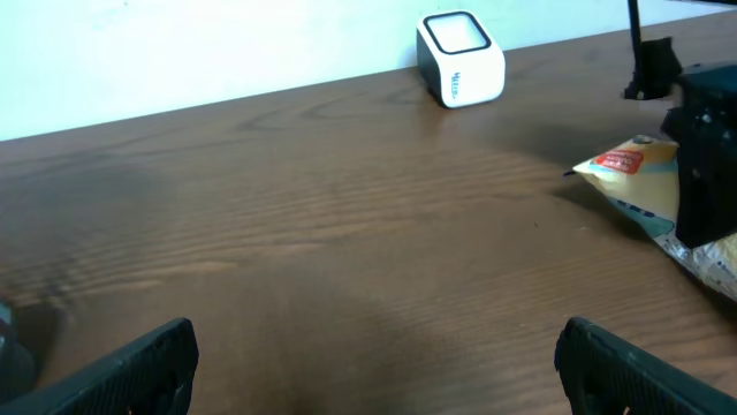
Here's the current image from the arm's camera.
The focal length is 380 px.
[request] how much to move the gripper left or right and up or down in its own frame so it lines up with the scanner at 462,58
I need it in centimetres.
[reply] Right 10.7 cm, then up 3.7 cm.
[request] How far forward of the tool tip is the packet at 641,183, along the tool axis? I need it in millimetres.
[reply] 177 mm.
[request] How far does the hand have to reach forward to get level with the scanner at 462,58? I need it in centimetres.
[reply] 40.3 cm.
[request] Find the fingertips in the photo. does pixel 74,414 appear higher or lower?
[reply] Lower.
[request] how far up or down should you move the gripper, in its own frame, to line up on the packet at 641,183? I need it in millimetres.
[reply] Down 30 mm.
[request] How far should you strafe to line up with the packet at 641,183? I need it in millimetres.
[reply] Right 195 mm.
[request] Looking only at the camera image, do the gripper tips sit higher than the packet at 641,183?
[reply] No.
